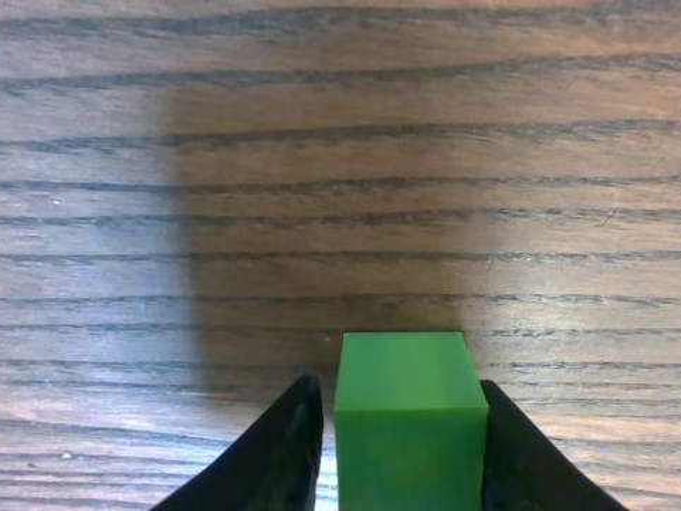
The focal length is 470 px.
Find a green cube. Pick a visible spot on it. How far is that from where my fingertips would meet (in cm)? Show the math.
Where the fingertips would meet: at (395, 403), depth ≈ 9.9 cm
Green cube: at (410, 396), depth ≈ 7.7 cm
Forward = object depth − fingertip depth = 7.7 − 9.9 = -2.2 cm
Right of the fingertips ≈ 0.3 cm
Down from the fingertips ≈ -0.8 cm
Total distance = √(forward² + right² + down²) = √((-2.2)² + 0.3² + (-0.8)²) = 2.4 cm
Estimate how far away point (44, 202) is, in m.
0.09
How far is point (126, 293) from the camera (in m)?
0.10
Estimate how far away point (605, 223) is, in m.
0.10
